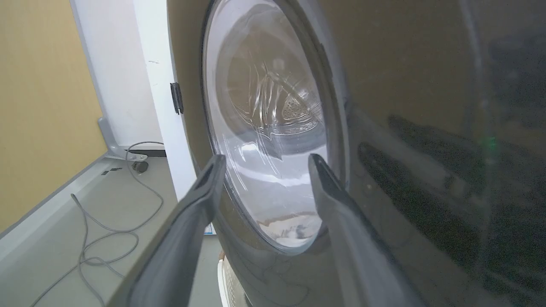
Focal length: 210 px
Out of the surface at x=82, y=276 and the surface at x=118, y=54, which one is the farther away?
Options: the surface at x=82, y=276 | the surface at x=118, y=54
the surface at x=118, y=54
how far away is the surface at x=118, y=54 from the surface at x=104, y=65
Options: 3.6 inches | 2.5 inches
3.6 inches
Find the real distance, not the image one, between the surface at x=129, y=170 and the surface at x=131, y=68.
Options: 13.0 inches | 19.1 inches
19.1 inches
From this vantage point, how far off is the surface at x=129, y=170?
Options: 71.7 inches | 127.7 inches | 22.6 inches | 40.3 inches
40.3 inches
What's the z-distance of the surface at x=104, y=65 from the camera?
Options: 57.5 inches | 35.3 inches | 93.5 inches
35.3 inches
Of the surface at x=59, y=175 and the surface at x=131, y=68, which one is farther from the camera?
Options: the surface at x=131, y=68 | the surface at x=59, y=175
the surface at x=131, y=68
